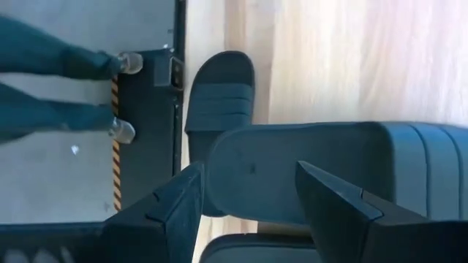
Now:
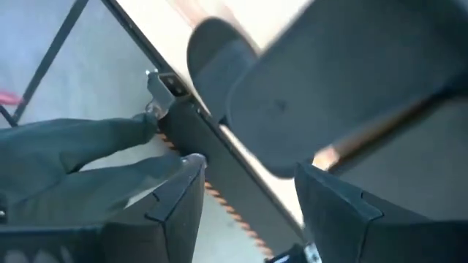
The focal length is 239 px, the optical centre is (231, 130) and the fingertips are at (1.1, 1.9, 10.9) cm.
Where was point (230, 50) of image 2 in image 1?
[239, 90]
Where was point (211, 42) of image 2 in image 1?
[230, 72]
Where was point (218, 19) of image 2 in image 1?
[248, 60]
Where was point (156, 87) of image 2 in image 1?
[163, 65]
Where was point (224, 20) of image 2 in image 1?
[252, 65]
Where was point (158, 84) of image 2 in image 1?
[167, 64]
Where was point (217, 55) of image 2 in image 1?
[227, 85]
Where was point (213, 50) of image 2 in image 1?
[227, 78]
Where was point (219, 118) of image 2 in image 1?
[189, 129]
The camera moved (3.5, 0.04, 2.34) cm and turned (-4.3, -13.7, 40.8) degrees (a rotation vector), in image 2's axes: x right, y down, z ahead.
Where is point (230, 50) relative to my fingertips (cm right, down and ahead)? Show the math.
Match in image 1: (239, 90)
Lens distortion: small
Without the rotation = (239, 90) rotated by (4.3, 13.7, -40.8) degrees = (257, 56)
Parallax in x = 257 - 230 = 27 px
Pixels from centre = 257 - 231 = 26 px
Depth = (focal length * move right - pixels from centre * move ahead) / parallax = (239 * 3.5 - 26 * 2.34) / 27 = (836.5 - 60.84) / 27 = 775.66 / 27 = 28.7 cm
Right of the camera = (x - centre x) * depth / focal length = (230 - 231) * 28.7 / 239 = -0.1 cm
Down from the camera = (y - centre y) * depth / focal length = (50 - 130) * 28.7 / 239 = -9.6 cm
Offset = (right, down, depth) - fingertips = (-0.1, -9.6, 28.7) - (1.1, 1.9, 10.9) = (-1.2, -11.5, 17.8) cm
Between the fingers? no
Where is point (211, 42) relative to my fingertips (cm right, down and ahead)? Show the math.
Match in image 1: (230, 72)
Lens distortion: small
Without the rotation = (230, 72) rotated by (4.3, 13.7, -40.8) degrees = (238, 49)
Parallax in x = 238 - 211 = 27 px
Pixels from centre = 238 - 231 = 7 px
Depth = (focal length * move right - pixels from centre * move ahead) / parallax = (239 * 3.5 - 7 * 2.34) / 27 = (836.5 - 16.38) / 27 = 820.12 / 27 = 30.4 cm
Right of the camera = (x - centre x) * depth / focal length = (211 - 231) * 30.4 / 239 = -2.5 cm
Down from the camera = (y - centre y) * depth / focal length = (42 - 130) * 30.4 / 239 = -11.2 cm
Offset = (right, down, depth) - fingertips = (-2.5, -11.2, 30.4) - (1.1, 1.9, 10.9) = (-3.6, -13.1, 19.5) cm
Between the fingers? no
